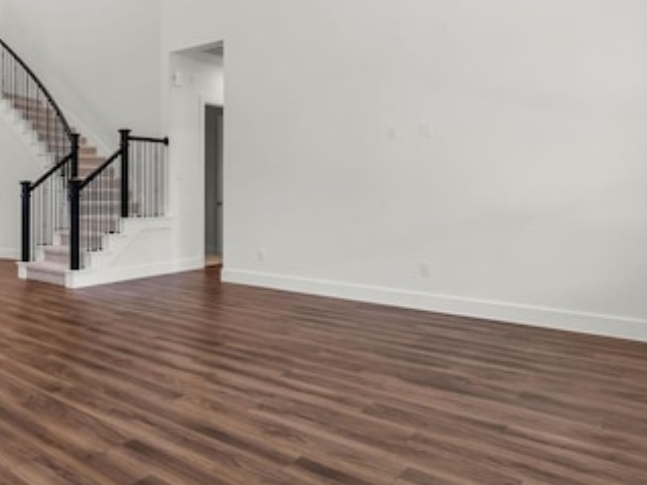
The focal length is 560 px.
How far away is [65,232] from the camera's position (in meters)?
6.86

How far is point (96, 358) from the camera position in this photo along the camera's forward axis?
349 centimetres

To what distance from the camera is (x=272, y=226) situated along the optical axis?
6.18 metres

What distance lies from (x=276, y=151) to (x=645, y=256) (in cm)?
335

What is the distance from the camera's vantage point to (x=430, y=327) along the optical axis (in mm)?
4768

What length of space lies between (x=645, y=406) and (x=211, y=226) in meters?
6.56

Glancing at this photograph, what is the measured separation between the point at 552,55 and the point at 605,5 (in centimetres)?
47

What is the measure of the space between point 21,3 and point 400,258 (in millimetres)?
8316

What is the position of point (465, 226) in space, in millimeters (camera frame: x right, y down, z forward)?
(1168, -167, 5175)

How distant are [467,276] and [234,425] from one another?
3077 mm

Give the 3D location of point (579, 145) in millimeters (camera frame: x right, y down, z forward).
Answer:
(1896, -777, 4698)

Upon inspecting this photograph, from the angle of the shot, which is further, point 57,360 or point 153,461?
point 57,360

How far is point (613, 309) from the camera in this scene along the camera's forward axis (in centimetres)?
475

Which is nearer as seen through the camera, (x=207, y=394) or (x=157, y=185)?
(x=207, y=394)

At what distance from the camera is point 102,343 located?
150 inches

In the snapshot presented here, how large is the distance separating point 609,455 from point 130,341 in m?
2.83

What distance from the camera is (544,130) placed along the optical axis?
15.7 ft

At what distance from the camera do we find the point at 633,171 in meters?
4.58

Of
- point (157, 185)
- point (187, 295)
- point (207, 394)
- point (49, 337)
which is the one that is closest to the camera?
point (207, 394)

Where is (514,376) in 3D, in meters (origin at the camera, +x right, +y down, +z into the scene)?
(1.08, 0.77, 3.69)

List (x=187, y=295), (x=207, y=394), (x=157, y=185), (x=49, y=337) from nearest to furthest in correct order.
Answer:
(x=207, y=394) → (x=49, y=337) → (x=187, y=295) → (x=157, y=185)

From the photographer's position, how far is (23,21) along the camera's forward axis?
8891 mm

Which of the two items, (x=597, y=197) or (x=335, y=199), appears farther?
(x=335, y=199)
